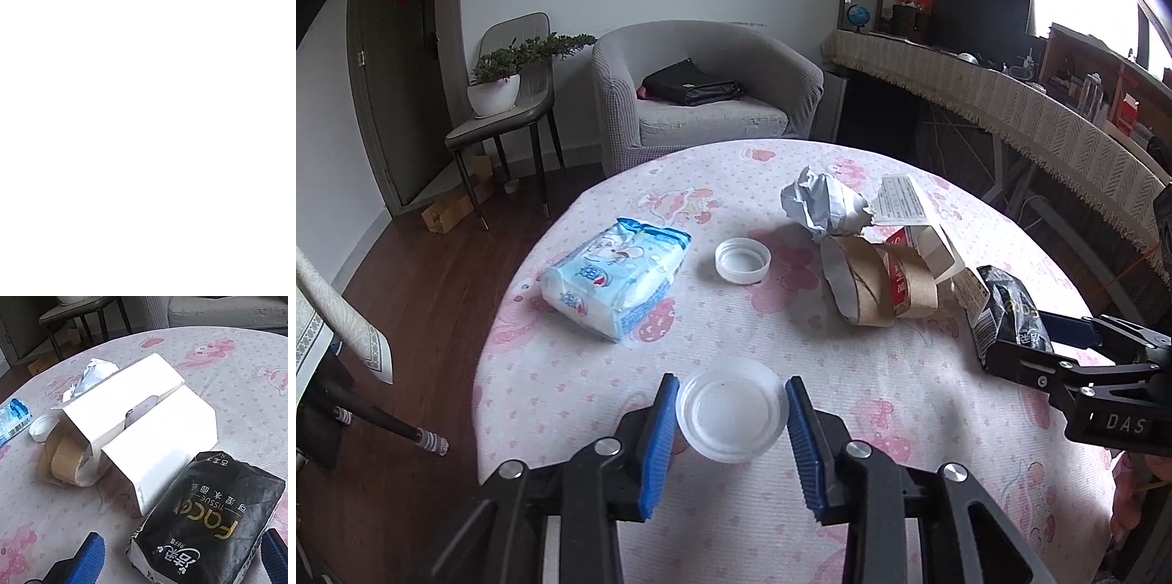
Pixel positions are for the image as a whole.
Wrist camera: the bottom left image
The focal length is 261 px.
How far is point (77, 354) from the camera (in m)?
0.325
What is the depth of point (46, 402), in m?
0.253
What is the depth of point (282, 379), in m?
0.215
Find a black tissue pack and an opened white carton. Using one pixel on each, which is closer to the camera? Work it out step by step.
Black tissue pack: pixel (210, 523), depth: about 11.1 cm
Opened white carton: pixel (148, 428), depth: about 14.0 cm
Comparison: 11.1 < 14.0
Closer to the camera: black tissue pack
